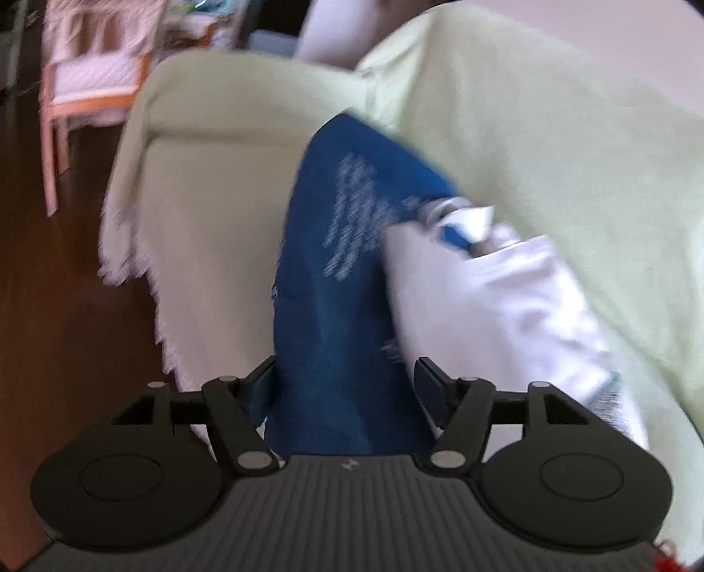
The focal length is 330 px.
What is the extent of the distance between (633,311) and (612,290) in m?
0.052

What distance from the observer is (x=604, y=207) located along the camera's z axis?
1.312 ft

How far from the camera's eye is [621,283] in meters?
0.396

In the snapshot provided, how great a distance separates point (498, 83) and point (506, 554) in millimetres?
693

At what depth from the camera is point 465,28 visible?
1.715 feet

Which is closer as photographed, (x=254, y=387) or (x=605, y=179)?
(x=254, y=387)

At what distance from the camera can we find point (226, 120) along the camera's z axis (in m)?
0.472

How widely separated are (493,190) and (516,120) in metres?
0.145

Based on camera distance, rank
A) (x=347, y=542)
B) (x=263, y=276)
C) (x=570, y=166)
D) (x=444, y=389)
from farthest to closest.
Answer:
(x=570, y=166)
(x=263, y=276)
(x=444, y=389)
(x=347, y=542)

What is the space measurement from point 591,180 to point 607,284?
0.556ft

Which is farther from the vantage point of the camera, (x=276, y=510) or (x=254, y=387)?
(x=254, y=387)

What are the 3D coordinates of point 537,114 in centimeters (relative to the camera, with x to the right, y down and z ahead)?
(32.6, -31.6, 45.9)

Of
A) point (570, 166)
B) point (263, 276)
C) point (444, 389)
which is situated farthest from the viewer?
point (570, 166)

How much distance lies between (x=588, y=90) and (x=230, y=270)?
61.3 cm

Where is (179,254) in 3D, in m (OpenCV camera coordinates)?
(-0.192, -0.041, 0.325)

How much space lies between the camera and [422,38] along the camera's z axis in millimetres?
608

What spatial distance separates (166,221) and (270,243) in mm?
160

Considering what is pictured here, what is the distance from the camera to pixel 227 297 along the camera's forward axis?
28.0cm

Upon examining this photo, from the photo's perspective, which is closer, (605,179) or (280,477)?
(280,477)

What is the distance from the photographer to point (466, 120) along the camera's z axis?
0.568 metres

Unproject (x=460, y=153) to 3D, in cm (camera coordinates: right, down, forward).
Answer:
(20.9, -27.3, 58.9)

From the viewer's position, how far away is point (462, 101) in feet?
1.858

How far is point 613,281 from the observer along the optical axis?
40.5 centimetres
